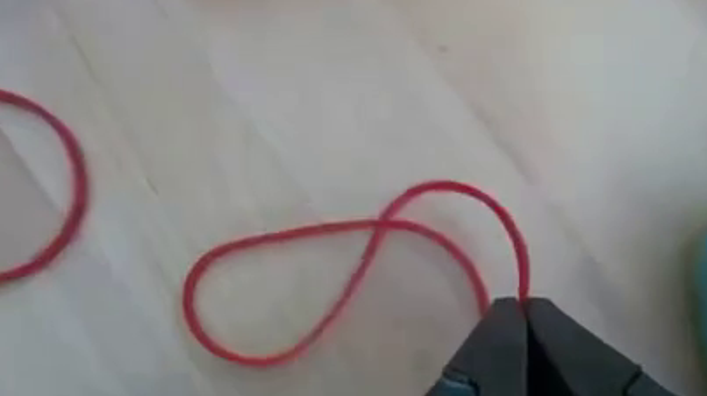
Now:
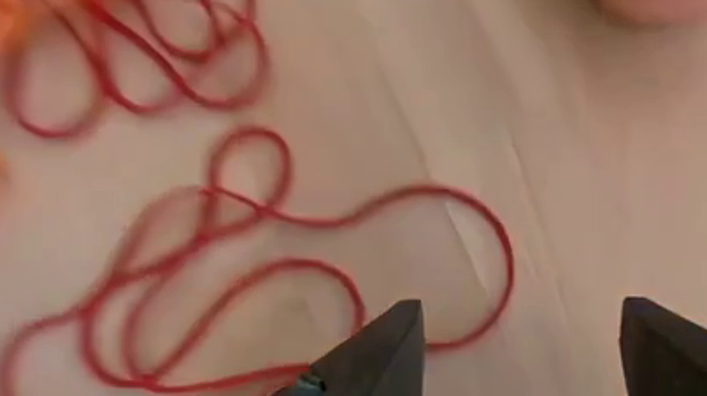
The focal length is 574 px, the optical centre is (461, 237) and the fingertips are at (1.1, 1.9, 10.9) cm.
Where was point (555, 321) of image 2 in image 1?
[151, 220]
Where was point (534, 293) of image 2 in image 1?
[118, 189]
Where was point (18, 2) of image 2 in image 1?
out of view
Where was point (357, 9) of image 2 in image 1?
out of view
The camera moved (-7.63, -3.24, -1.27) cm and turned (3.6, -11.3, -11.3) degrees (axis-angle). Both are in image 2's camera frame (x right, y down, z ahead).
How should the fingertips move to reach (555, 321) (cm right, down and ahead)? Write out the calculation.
Same point in image 1: (151, 220)
Lens distortion: small
With the camera's turn undone = (151, 220) rotated by (-3.6, 11.3, 11.3) degrees = (290, 211)
Parallax in x = 290 - 555 = -265 px
Pixels from centre = 290 - 461 = -171 px
Depth = (focal length * move right - pixels from centre * move ahead) / parallax = (574 * (-7.63) - (-171) * (-1.27)) / (-265) = (-4379.62 - 217.17) / (-265) = -4596.79 / (-265) = 17.3 cm
Right of the camera = (x - centre x) * depth / focal length = (555 - 461) * 17.3 / 574 = 2.8 cm
Down from the camera = (y - centre y) * depth / focal length = (321 - 237) * 17.3 / 574 = 2.5 cm
From the fingertips = (right, down, depth) - fingertips = (2.8, 2.5, 17.3) - (1.1, 1.9, 10.9) = (1.7, 0.6, 6.4) cm
Is that point where the fingertips would close? no
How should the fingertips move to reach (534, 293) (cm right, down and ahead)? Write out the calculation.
Same point in image 1: (118, 189)
Lens distortion: small
With the camera's turn undone = (118, 189) rotated by (-3.6, 11.3, 11.3) degrees = (269, 178)
Parallax in x = 269 - 534 = -265 px
Pixels from centre = 269 - 461 = -192 px
Depth = (focal length * move right - pixels from centre * move ahead) / parallax = (574 * (-7.63) - (-192) * (-1.27)) / (-265) = (-4379.62 - 243.84) / (-265) = -4623.46 / (-265) = 17.4 cm
Right of the camera = (x - centre x) * depth / focal length = (534 - 461) * 17.4 / 574 = 2.2 cm
Down from the camera = (y - centre y) * depth / focal length = (293 - 237) * 17.4 / 574 = 1.7 cm
From the fingertips = (right, down, depth) - fingertips = (2.2, 1.7, 17.4) - (1.1, 1.9, 10.9) = (1.1, -0.2, 6.5) cm
Is that point where the fingertips would close? no
